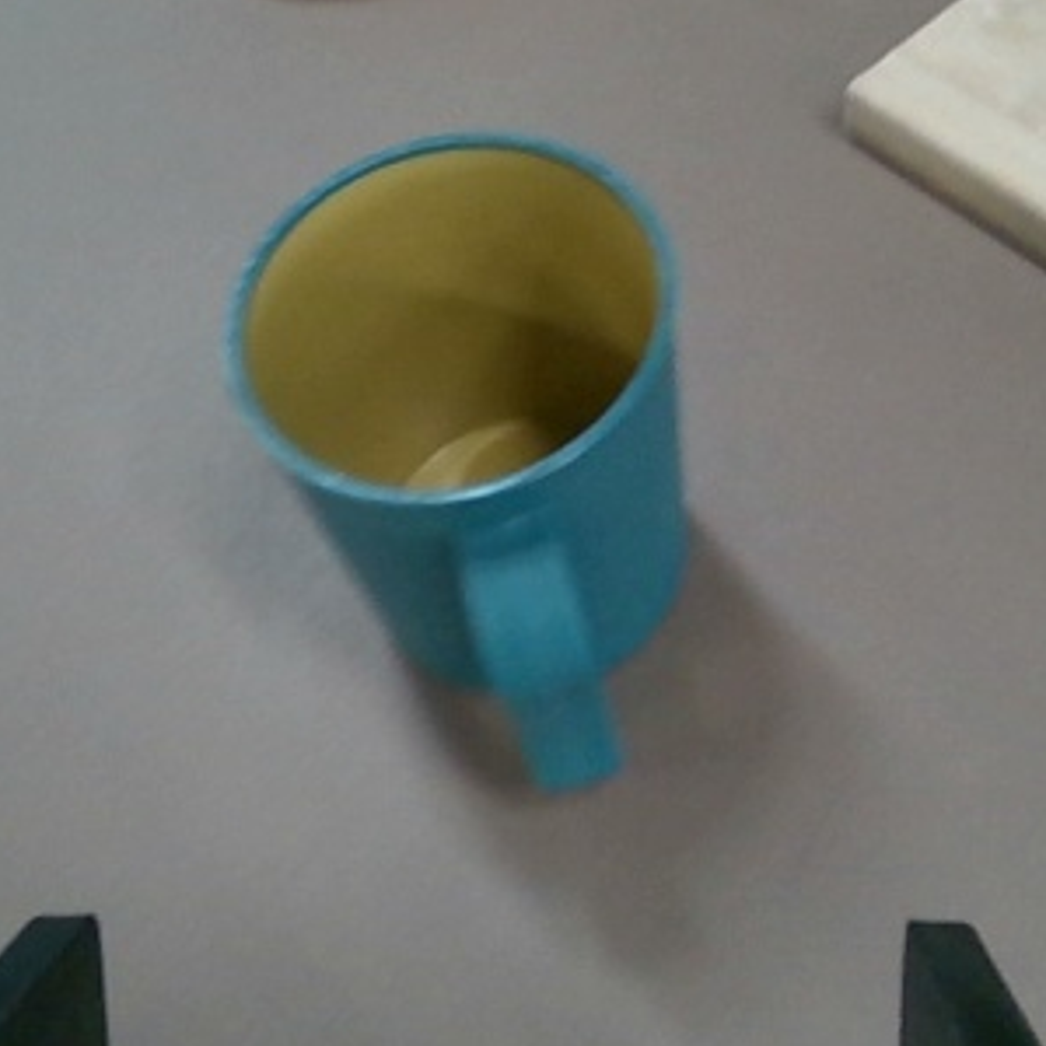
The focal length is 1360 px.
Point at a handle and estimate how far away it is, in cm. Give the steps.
Location: (519, 592)
Opposite edges: (483, 674), (588, 645)
Size in the image = √((588 − 483)² + (674 − 645)²) = 109 px
Real size ≈ 1.8 cm
Distance = focal length × real size ÷ size in the image = 1360 × 1.8 ÷ 109 = 22.5 cm
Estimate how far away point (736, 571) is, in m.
0.317
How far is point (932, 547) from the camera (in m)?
0.314
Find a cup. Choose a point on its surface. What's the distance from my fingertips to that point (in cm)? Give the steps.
Where the fingertips would meet: at (503, 1000), depth ≈ 16.4 cm
Cup: at (449, 330), depth ≈ 30.6 cm
Forward = object depth − fingertip depth = 30.6 − 16.4 = 14.2 cm
Right of the fingertips ≈ -2.1 cm
Down from the fingertips ≈ -9.8 cm
Distance = √(forward² + right² + down²) = √(14.2² + (-2.1)² + (-9.8)²) = 17.4 cm
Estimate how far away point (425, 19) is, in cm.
43.2
